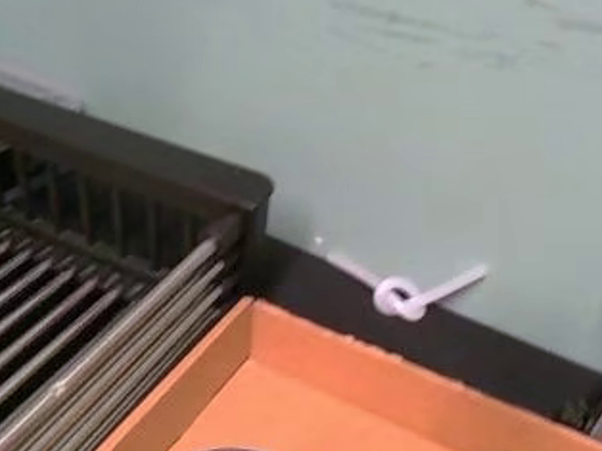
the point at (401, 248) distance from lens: 45.1 centimetres
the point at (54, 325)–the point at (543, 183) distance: 26.6 centimetres
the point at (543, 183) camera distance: 38.4 centimetres
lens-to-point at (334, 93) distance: 42.7 centimetres
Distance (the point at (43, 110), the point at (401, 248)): 22.0 centimetres
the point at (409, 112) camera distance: 40.7 centimetres
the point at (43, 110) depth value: 43.2 centimetres
